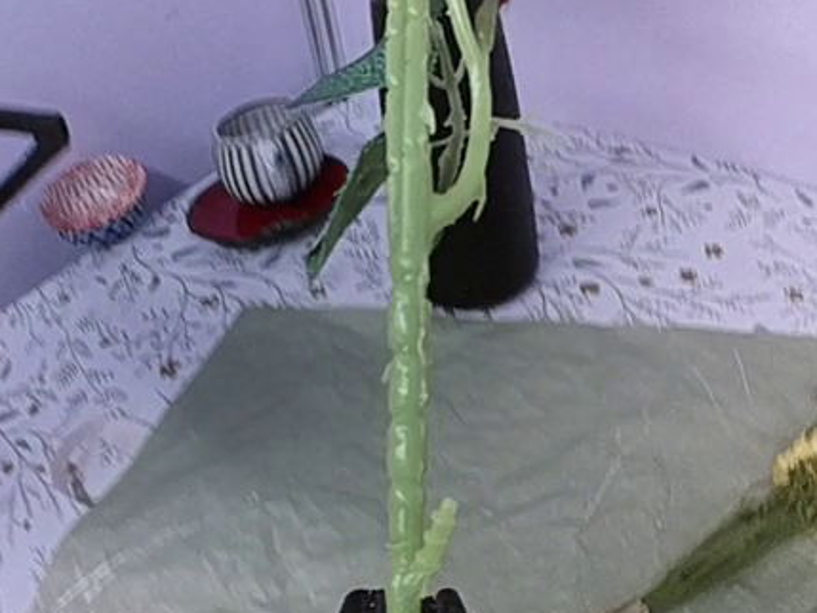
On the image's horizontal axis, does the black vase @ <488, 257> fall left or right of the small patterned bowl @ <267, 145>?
right
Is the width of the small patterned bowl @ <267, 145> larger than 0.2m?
No
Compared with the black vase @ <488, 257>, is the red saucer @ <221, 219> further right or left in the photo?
left
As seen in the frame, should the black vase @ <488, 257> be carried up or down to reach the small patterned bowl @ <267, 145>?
up
